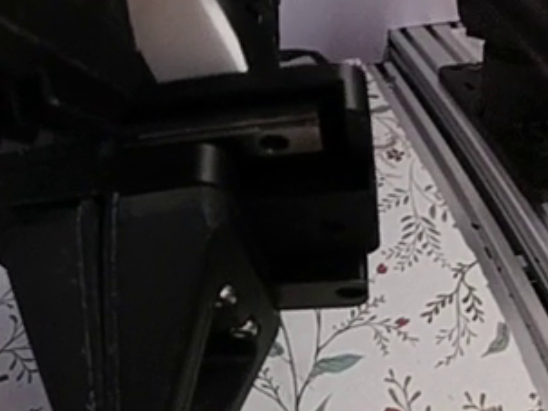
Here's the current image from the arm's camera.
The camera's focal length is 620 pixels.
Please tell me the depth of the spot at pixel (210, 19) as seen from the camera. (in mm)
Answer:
About 109 mm
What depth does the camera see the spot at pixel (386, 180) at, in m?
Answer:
About 0.442 m
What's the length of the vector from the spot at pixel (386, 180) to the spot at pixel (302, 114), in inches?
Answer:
About 13.1 in
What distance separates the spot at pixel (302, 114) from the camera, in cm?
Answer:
About 11.8 cm
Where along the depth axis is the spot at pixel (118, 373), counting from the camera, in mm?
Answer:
About 104 mm
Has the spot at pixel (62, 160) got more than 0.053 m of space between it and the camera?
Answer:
Yep
